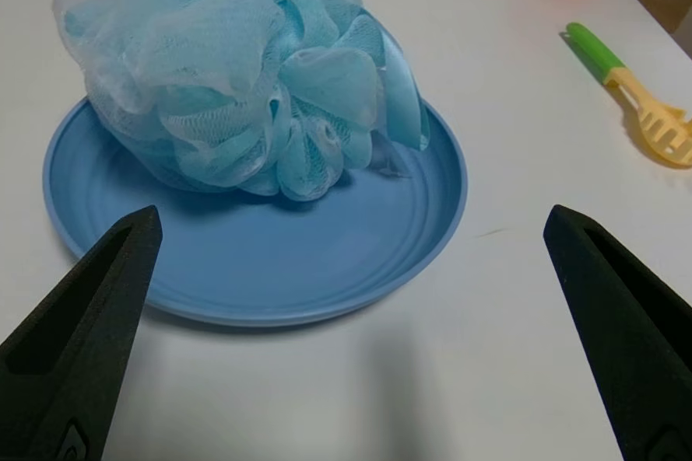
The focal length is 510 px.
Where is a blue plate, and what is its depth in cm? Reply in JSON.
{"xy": [303, 270], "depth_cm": 22.6}
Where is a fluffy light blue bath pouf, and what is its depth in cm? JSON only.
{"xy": [237, 70], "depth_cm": 17.1}
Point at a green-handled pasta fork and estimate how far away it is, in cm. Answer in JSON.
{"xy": [642, 92], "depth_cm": 33.4}
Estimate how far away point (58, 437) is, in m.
0.07
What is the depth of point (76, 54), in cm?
19.5
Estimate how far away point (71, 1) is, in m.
0.20
